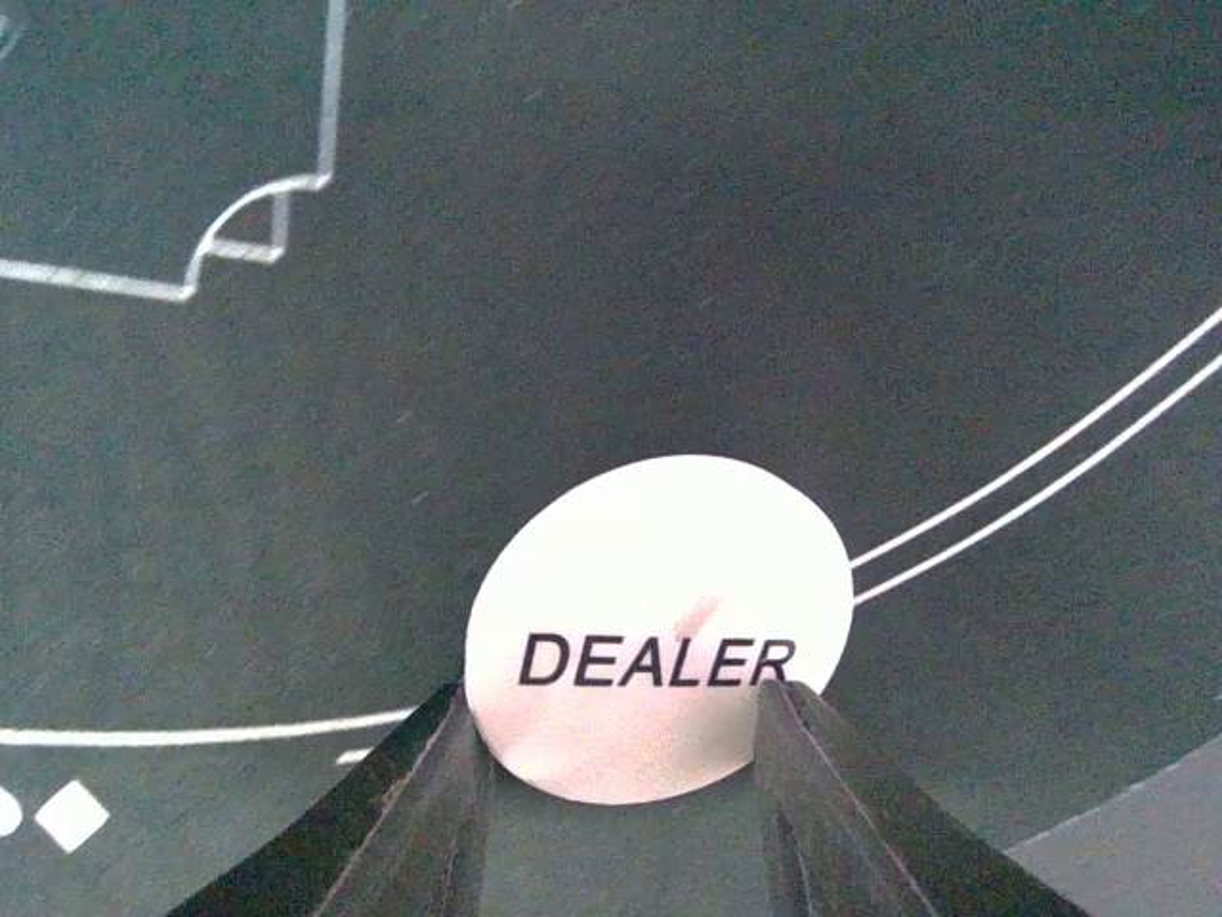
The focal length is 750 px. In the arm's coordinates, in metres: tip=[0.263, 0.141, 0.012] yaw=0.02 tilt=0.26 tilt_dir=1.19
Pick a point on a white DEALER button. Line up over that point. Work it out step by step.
White DEALER button: at (659, 621)
Going straight down, the gripper lands at: (624, 721)
Offset right in the image ~ 0.004 m
Offset up in the image ~ 0.015 m
Image right, in the arm's axes = (cos(yaw), sin(yaw)) = (cos(0.02), sin(0.02)) = (1.000, 0.020)
Image up, in the arm's axes = (-sin(yaw), cos(yaw)) = (-0.020, 1.000)
Move = offset right * image right + offset up * image up = 0.004 * (1.000, 0.020) + 0.015 * (-0.020, 1.000) = (0.004, 0.015) m
New position = tip + move = (0.263, 0.141) + (0.004, 0.015) = (0.267, 0.156) m
Length of the move = sqrt(0.004**2 + 0.015**2) = 0.016 m
Lined up already (within 0.02 m)? 0.016 < 0.02, so yes
